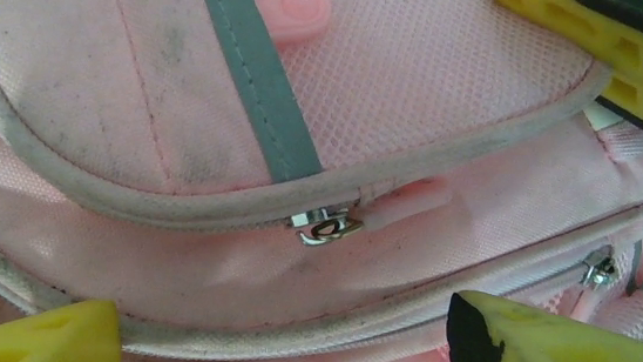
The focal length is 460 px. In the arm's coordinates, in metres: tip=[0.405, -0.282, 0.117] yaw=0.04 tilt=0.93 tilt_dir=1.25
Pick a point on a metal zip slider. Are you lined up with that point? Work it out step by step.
Metal zip slider: at (330, 226)
Going straight down, the gripper lands at: (285, 317)
Error right in the picture ≈ 0.003 m
Error up in the picture ≈ 0.016 m
Picture right, in the arm's axes = (cos(yaw), sin(yaw)) = (cos(0.04), sin(0.04)) = (0.999, 0.040)
Picture up, in the arm's axes = (-sin(yaw), cos(yaw)) = (-0.040, 0.999)
Move = error right × picture right + error up × picture up = 0.003 × (0.999, 0.040) + 0.016 × (-0.040, 0.999) = (0.002, 0.016) m
Target = tip + move = (0.405, -0.282) + (0.002, 0.016) = (0.407, -0.266) m
Length of the move = √(0.002² + 0.016²) = 0.016 m
Lined up (within 0.02 m)? 0.016 < 0.02, so yes
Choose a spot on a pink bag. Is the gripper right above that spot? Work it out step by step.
Pink bag: at (144, 40)
Going straight down, the gripper lands at: (285, 317)
Error right in the picture ≈ -0.035 m
Error up in the picture ≈ 0.053 m
Picture right, in the arm's axes = (cos(yaw), sin(yaw)) = (cos(0.04), sin(0.04)) = (0.999, 0.040)
Picture up, in the arm's axes = (-sin(yaw), cos(yaw)) = (-0.040, 0.999)
Move = error right × picture right + error up × picture up = -0.035 × (0.999, 0.040) + 0.053 × (-0.040, 0.999) = (-0.037, 0.052) m
Target = tip + move = (0.405, -0.282) + (-0.037, 0.052) = (0.368, -0.230) m
Length of the move = √((-0.037)² + 0.052²) = 0.064 m
Lined up (within 0.02 m)? 0.064 ≥ 0.02, so no
